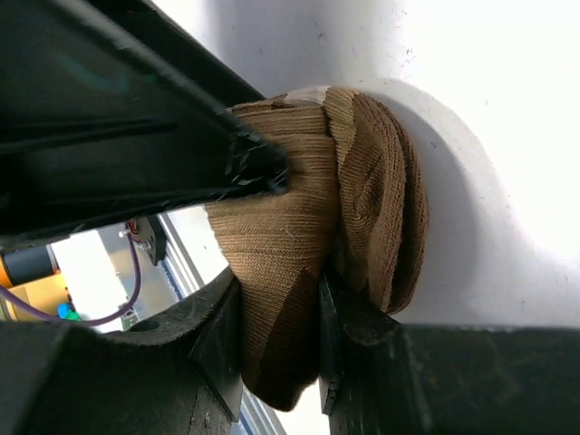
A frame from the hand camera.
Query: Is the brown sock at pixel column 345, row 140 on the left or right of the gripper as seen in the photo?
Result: Right.
